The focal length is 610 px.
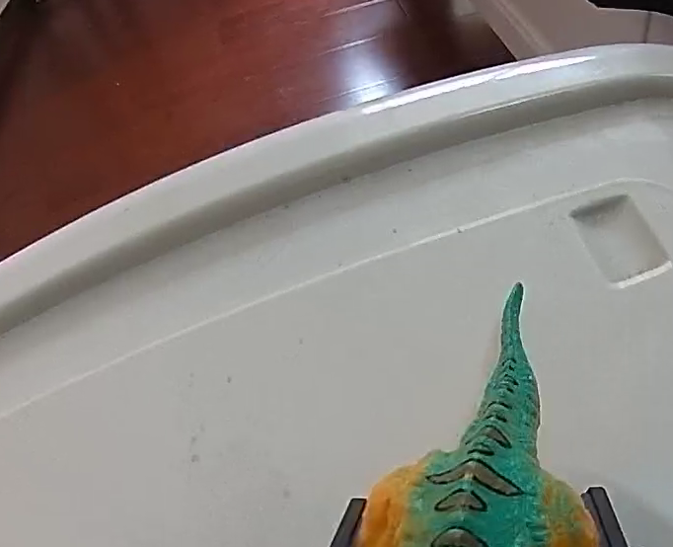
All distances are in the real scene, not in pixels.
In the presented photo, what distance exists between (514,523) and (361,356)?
0.07m

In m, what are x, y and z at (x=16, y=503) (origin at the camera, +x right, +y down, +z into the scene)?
(-0.095, 0.059, 0.147)

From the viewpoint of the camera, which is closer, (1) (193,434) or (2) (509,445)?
(2) (509,445)

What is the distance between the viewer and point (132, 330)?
16.9 cm

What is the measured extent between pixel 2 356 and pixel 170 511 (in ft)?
0.30

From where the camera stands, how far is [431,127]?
0.586 feet

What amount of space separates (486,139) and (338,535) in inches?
4.92

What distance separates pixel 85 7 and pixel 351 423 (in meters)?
1.58

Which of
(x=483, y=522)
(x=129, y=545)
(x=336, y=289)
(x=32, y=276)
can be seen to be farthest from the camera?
(x=32, y=276)

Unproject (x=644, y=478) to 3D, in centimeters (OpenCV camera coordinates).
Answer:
(6.4, 4.2, 11.0)

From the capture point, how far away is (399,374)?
0.458 feet

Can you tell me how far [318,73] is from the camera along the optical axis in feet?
2.90

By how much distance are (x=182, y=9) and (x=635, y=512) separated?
4.252 feet

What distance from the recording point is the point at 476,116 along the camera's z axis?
0.18 m

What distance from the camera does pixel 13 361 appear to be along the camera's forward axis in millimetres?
177

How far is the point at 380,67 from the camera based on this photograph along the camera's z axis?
2.811 feet

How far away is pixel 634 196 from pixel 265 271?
4.08 inches

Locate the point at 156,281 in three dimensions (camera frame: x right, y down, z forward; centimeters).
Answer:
(-5.4, 0.1, 17.7)

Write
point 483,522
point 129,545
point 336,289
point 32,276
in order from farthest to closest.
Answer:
1. point 32,276
2. point 336,289
3. point 129,545
4. point 483,522

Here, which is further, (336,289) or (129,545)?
(336,289)

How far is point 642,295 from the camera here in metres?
0.14

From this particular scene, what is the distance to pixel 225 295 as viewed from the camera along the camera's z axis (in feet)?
0.55

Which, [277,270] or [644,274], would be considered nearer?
[644,274]
